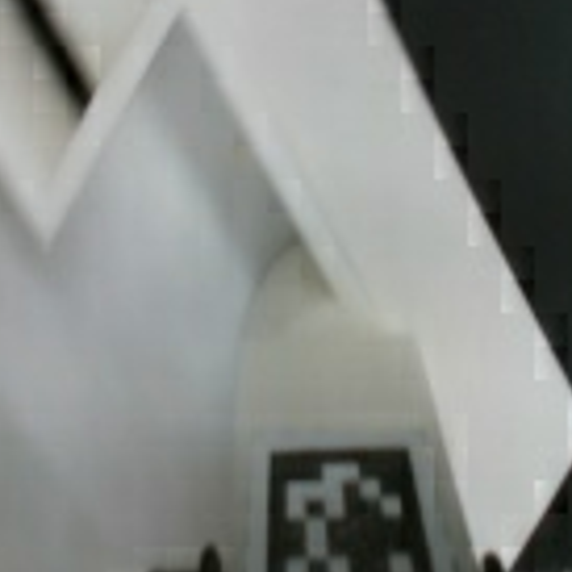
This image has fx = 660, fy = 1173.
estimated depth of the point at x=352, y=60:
11 cm
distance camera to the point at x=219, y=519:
15 cm
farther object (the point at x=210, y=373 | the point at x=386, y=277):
the point at x=210, y=373
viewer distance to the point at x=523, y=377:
13 cm
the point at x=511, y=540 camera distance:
13 cm
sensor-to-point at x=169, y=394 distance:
15 cm
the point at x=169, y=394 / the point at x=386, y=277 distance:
5 cm
